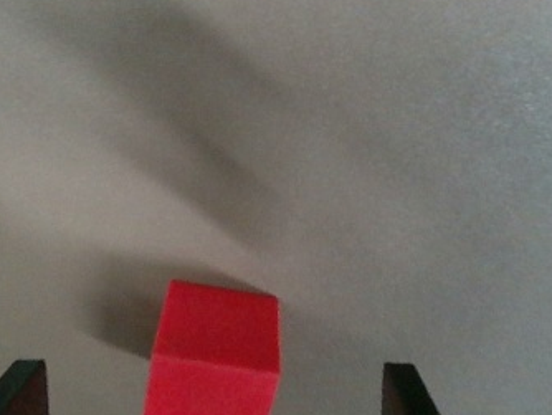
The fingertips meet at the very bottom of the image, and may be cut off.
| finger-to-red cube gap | 1.3 centimetres |
